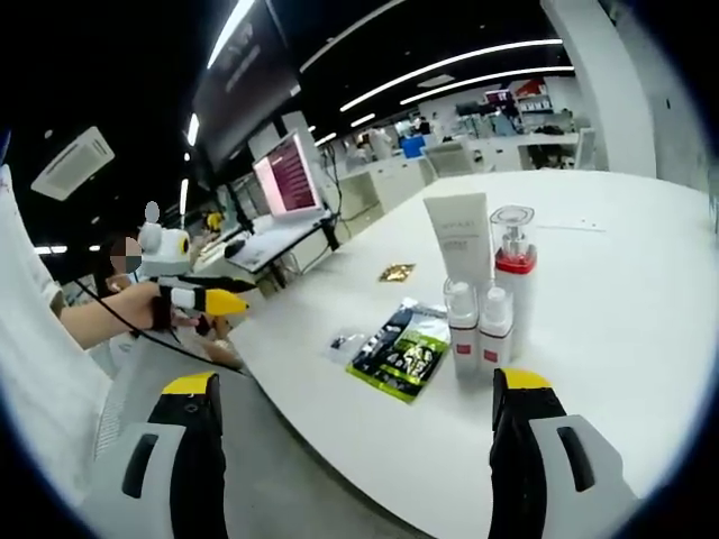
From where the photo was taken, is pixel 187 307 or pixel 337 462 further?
pixel 187 307

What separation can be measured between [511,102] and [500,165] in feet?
10.461

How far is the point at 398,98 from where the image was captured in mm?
4534

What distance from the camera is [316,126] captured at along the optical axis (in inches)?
178.27

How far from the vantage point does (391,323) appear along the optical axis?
0.363m

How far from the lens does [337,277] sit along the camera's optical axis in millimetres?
584

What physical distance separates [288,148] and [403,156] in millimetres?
2809

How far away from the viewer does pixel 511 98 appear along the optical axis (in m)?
3.060

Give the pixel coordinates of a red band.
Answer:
(512,270)

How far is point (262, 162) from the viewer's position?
0.715m

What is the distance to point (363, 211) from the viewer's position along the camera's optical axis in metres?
3.870

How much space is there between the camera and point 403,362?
0.943 feet

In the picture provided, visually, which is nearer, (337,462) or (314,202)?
(337,462)

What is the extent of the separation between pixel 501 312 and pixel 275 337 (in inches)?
16.50

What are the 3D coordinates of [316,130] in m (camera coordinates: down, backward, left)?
(-3.095, -4.575, 0.868)

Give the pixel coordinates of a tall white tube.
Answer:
(458, 236)

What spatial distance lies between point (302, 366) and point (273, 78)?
593 mm

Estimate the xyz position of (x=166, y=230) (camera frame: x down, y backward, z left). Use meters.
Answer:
(-0.054, -0.245, 0.256)

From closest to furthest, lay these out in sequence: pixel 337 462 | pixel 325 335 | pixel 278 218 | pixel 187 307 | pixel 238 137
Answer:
pixel 337 462 < pixel 187 307 < pixel 325 335 < pixel 238 137 < pixel 278 218
